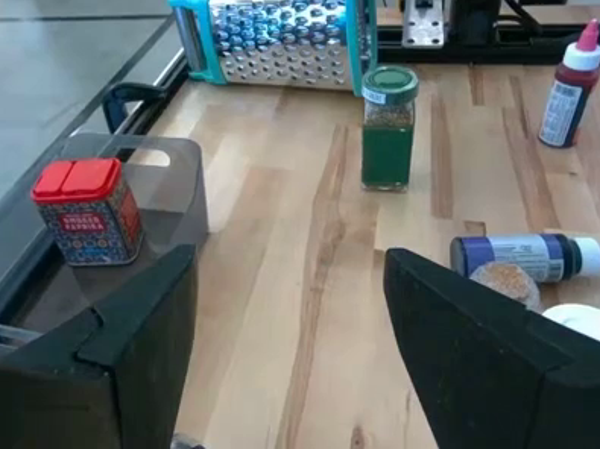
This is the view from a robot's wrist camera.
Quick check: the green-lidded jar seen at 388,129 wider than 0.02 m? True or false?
True
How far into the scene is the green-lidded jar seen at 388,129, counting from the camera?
40.8 cm
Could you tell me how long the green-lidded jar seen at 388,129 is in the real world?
11.0 cm
